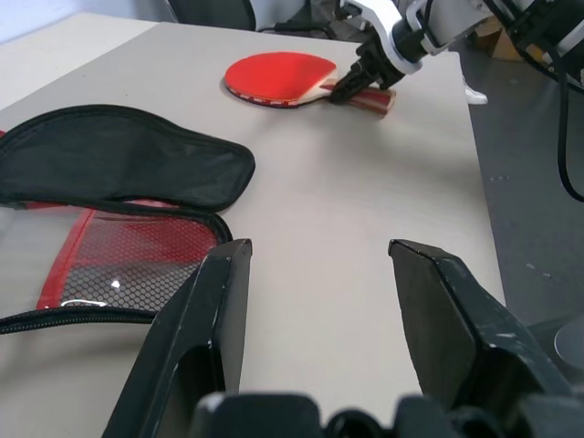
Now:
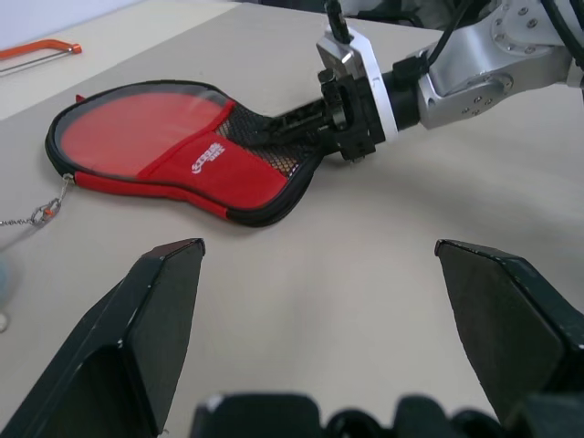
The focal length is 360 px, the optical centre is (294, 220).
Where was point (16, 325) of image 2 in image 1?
out of view
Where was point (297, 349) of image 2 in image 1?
[257, 327]
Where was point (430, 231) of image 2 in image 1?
[357, 211]
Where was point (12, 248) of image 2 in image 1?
out of view
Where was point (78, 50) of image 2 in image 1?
out of view
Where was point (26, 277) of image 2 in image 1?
out of view
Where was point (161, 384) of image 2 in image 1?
on the gripper
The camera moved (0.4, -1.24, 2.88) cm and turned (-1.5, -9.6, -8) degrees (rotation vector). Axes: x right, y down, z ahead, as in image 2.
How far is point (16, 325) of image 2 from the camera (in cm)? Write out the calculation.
Same point in image 1: out of view, so can't triangulate
Estimated depth ≈ 21.4 cm
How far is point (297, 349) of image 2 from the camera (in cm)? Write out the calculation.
Same point in image 1: (257, 327)
Lens distortion: small
Corrected for the turn = (257, 327) rotated by (1.5, 9.6, 8) degrees = (304, 314)
Disparity in y = 314 - 349 = -35 px
Pixels from centre = 314 - 220 = 94 px
Depth = (focal length * move down - pixels from centre * move ahead) / disparity = (360 * (-1.24) - 94 * 2.88) / (-35) = (-446.4 - 270.72) / (-35) = -717.12 / (-35) = 20.5 cm
